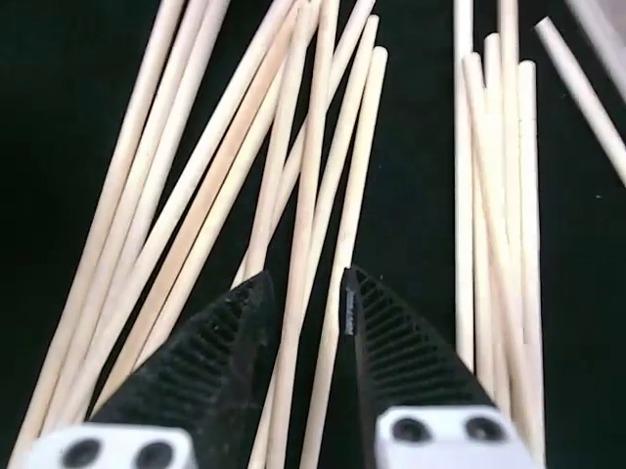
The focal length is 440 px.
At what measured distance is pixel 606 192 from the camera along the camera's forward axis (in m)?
0.16

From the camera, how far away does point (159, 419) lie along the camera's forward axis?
81mm

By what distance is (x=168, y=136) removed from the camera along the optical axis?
14.7cm

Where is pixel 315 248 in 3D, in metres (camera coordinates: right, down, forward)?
(0.003, 0.007, 0.150)

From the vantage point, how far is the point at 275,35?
0.15 m

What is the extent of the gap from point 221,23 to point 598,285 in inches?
6.30

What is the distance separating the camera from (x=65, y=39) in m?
0.14

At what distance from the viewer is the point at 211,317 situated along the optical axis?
0.11 metres

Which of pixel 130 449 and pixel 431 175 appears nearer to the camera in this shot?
pixel 130 449

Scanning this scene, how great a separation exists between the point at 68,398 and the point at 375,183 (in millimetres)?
121

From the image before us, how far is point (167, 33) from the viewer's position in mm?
147

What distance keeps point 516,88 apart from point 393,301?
0.307 feet

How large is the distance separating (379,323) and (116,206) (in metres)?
0.10

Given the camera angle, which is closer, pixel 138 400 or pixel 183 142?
pixel 138 400

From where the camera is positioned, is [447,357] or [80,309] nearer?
[447,357]

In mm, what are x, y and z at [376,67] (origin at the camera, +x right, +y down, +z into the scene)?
(23, -55, 151)

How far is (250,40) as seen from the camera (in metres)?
0.15

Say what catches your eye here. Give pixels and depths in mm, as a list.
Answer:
- scattered wooden chopsticks (197, 176): 146 mm
